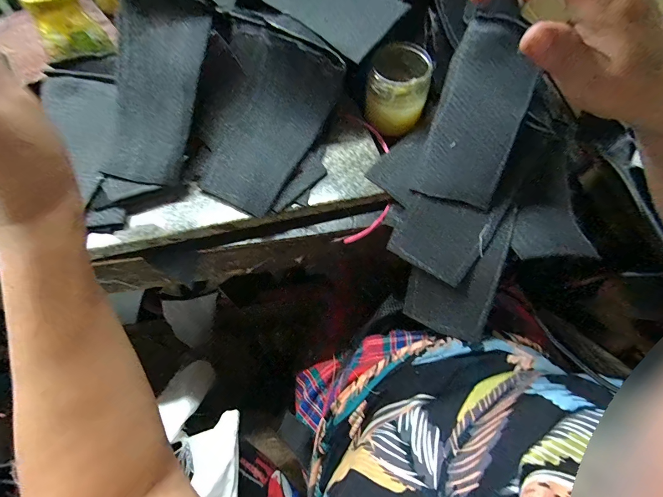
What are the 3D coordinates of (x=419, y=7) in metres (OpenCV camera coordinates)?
(0.108, -0.296, 0.395)

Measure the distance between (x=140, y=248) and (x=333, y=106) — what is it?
0.265 m

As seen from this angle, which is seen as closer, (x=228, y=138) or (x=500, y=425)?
(x=500, y=425)

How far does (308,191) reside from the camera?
0.359 meters

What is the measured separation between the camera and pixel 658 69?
187 mm

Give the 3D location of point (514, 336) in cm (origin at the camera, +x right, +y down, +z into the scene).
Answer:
(21.8, 10.5, 38.3)

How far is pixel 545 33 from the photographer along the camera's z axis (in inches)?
6.62

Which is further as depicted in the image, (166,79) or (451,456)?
(166,79)

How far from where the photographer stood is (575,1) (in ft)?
0.573

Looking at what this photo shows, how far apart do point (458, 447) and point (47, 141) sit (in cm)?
34.3

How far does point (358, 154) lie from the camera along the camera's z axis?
0.391 m

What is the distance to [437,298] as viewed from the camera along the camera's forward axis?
363mm

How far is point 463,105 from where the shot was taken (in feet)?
1.139

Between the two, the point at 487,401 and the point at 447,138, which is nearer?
the point at 487,401

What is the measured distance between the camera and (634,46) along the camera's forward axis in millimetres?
178

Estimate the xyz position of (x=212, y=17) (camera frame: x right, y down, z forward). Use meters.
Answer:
(-0.125, -0.243, 0.339)

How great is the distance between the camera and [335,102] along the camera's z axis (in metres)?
0.373

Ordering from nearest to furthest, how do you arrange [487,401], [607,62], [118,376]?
[607,62] < [118,376] < [487,401]

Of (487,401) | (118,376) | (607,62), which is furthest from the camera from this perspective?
(487,401)

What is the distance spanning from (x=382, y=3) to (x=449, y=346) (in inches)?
15.79

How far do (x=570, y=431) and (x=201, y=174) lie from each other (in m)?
0.385

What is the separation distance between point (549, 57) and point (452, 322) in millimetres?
260

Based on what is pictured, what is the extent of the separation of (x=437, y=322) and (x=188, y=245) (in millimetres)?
289
